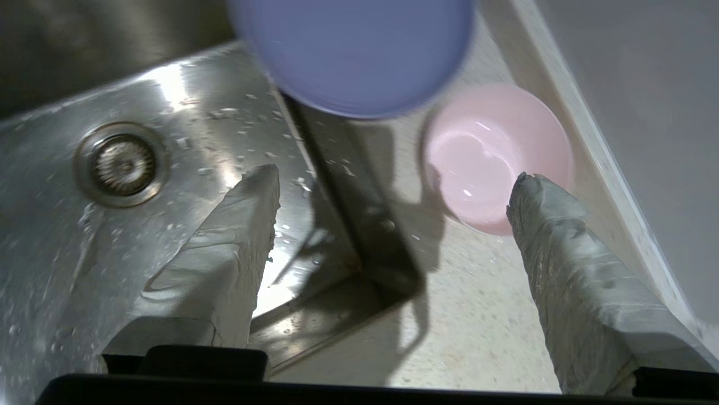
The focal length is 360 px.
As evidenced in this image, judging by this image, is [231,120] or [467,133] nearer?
[467,133]

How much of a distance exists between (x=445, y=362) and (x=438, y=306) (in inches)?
1.78

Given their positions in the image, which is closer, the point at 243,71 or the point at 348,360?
the point at 348,360

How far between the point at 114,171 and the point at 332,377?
0.427 meters

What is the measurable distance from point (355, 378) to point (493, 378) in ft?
0.382

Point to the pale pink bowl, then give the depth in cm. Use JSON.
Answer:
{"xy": [494, 152], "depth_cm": 32.8}

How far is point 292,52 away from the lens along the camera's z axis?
11.55 inches

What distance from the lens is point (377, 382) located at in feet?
0.935

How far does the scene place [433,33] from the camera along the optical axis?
0.310m

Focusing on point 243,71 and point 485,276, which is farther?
point 243,71

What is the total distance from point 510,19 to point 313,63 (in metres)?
0.193

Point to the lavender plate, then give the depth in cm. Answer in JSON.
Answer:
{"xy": [359, 53], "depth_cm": 30.3}

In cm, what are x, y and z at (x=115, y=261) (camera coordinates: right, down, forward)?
(-33.2, 7.6, 48.2)

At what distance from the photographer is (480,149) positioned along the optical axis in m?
0.327

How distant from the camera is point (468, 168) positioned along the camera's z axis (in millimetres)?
324

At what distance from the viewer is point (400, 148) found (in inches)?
12.59

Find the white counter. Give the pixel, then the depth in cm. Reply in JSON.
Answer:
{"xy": [477, 315], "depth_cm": 30.5}

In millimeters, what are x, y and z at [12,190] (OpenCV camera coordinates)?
(-464, -18, 475)

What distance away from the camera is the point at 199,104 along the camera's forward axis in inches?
20.30

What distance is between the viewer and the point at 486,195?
1.057ft
